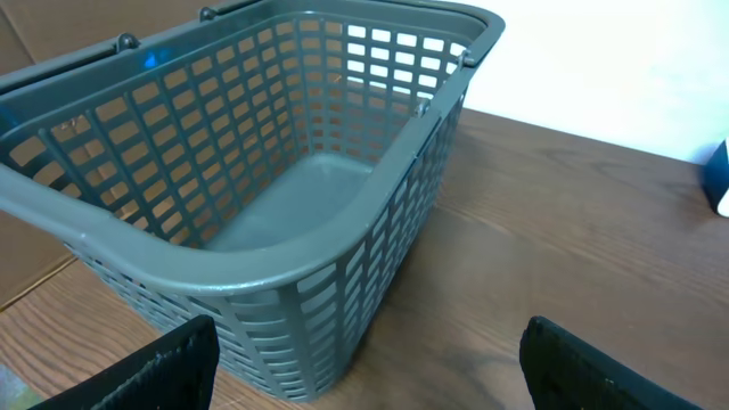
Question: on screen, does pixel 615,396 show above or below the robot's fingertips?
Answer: below

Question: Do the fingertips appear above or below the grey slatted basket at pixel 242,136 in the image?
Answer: below

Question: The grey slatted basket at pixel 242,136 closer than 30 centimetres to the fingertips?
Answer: no

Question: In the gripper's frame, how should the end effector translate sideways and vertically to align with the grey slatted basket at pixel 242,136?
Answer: 16.4 centimetres to the left, 5.9 centimetres down

